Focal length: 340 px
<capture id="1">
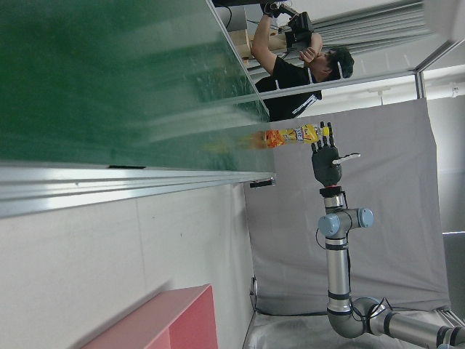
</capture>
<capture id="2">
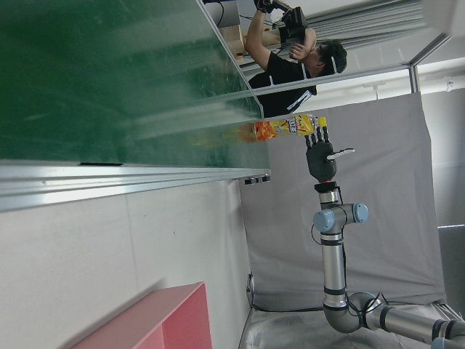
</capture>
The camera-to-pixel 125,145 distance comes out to 0.23m.
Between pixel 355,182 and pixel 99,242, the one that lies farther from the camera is pixel 355,182.
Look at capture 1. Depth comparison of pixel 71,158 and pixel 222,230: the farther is pixel 222,230.
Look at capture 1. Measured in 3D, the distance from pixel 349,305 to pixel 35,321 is 1.12m.
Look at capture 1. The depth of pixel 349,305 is 1.23m.
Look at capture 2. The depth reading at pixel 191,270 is 0.90m.
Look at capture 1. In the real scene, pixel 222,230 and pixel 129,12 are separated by 1.06m, point to point.
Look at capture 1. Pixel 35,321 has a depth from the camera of 0.37m.
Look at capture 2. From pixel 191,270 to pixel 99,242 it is 0.42m.
